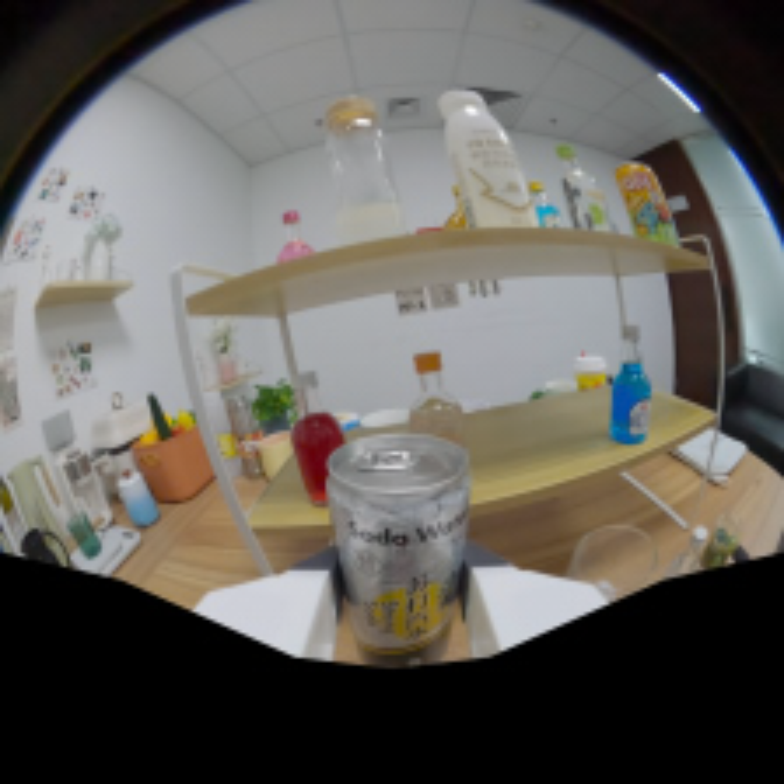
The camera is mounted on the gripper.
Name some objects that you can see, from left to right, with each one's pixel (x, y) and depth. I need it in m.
- brown basket: [173, 470]; 0.524 m
- pink bottle: [292, 222]; 0.274 m
- red bottle: [316, 435]; 0.202 m
- glass jar with lid: [369, 208]; 0.163 m
- clear bottle with orange cap: [439, 414]; 0.194 m
- white bottle: [488, 173]; 0.155 m
- wooden two-tier shelf: [523, 453]; 0.239 m
- blue bottle: [547, 215]; 0.249 m
- clear bottle with green cap: [586, 201]; 0.161 m
- blue bottle: [631, 390]; 0.189 m

